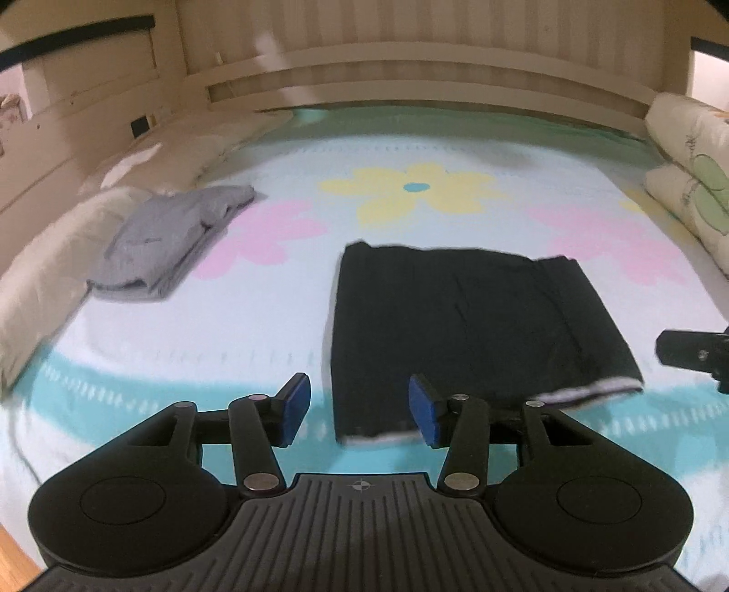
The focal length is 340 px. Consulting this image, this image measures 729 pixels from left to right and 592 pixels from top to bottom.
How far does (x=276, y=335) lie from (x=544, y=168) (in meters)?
0.625

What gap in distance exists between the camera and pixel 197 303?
370 mm

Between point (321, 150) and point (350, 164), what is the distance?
0.421ft

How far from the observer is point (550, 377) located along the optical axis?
9.76 inches

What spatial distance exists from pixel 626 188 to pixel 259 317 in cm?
74.9

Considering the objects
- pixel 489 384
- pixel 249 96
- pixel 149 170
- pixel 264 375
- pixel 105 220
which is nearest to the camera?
pixel 489 384

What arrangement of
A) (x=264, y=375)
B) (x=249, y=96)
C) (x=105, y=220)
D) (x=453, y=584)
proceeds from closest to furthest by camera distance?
1. (x=453, y=584)
2. (x=264, y=375)
3. (x=105, y=220)
4. (x=249, y=96)

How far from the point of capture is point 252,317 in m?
0.346

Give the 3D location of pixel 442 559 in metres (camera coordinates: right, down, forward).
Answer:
(0.012, 0.041, 0.042)

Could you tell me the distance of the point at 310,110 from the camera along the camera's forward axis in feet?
3.083

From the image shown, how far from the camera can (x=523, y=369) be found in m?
0.258

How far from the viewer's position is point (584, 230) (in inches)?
17.03

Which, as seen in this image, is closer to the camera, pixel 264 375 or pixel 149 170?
pixel 264 375

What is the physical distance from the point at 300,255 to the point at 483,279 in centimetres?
22.6

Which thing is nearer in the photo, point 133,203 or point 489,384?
point 489,384

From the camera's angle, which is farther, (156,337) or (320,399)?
(156,337)

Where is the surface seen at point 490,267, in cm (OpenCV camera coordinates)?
(13.3, -4.0, 34.8)

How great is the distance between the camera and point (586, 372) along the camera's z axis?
9.63 inches

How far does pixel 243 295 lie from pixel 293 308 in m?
0.072

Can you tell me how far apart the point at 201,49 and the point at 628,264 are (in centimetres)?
130.8

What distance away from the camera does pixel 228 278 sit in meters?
0.401

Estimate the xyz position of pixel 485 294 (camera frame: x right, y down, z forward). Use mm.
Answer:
(115, -10, 319)

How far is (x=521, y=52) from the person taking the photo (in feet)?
2.316
